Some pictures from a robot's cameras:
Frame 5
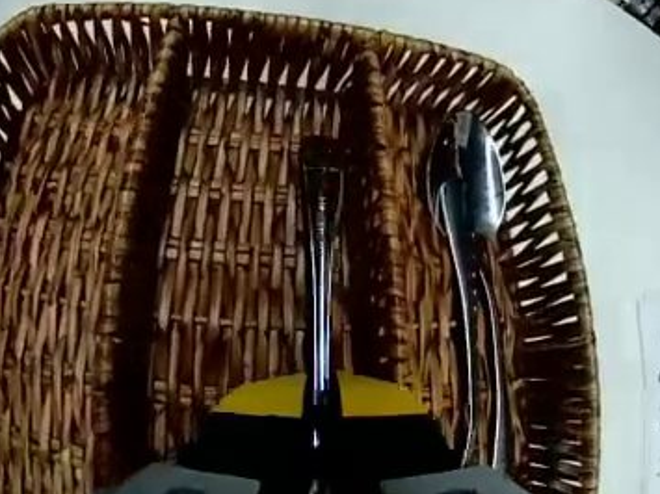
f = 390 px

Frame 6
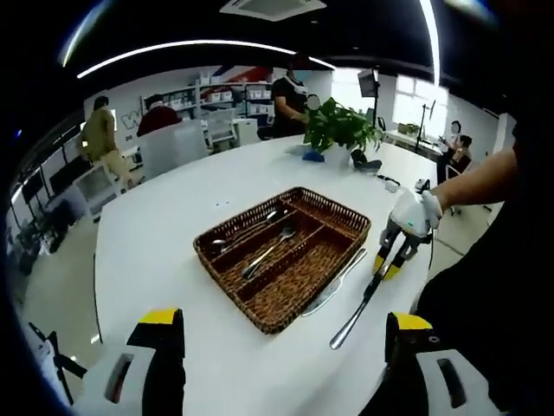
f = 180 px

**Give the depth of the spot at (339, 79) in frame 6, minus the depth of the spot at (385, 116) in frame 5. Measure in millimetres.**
4065 mm.

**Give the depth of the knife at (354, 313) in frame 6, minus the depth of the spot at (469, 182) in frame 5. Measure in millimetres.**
114 mm.

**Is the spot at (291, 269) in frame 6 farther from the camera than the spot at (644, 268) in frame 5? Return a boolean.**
True

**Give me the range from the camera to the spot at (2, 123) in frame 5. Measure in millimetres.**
127 mm.

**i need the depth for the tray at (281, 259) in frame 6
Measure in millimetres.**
331 mm.

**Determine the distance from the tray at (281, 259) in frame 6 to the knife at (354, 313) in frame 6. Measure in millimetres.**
168 mm.

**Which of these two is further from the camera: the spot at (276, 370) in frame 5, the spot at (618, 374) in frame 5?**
The spot at (618, 374) in frame 5.

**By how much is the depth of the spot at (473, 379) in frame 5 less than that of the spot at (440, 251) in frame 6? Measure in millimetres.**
1226 mm.

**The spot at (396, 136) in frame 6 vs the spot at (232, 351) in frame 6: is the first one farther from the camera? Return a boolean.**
True

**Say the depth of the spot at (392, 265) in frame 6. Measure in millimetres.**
319 mm.

